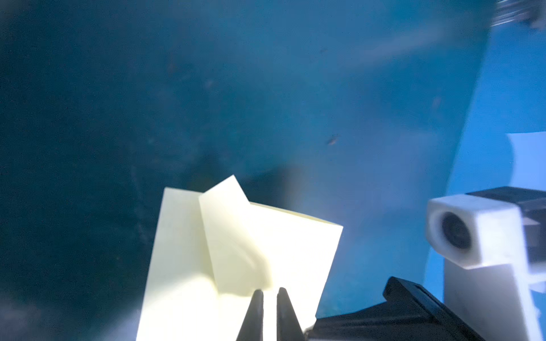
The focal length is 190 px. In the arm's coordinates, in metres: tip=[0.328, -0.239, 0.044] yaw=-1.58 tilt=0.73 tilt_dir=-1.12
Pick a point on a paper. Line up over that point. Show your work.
Paper: at (264, 255)
Spot straight below the gripper: (264, 285)
Offset right in the image ≈ 0.002 m
Offset up in the image ≈ 0.014 m
Image right, in the arm's axes = (cos(yaw), sin(yaw)) = (cos(-1.58), sin(-1.58)) = (-0.009, -1.000)
Image up, in the arm's axes = (-sin(yaw), cos(yaw)) = (1.000, -0.009)
Move = offset right * image right + offset up * image up = 0.002 * (-0.009, -1.000) + 0.014 * (1.000, -0.009) = (0.014, -0.002) m
Target = tip + move = (0.328, -0.239) + (0.014, -0.002) = (0.342, -0.241) m
Distance to move = sqrt(0.014^2 + (-0.002)^2) = 0.014 m
Lined up before moving (within 0.02 m)? 0.014 < 0.02, so yes
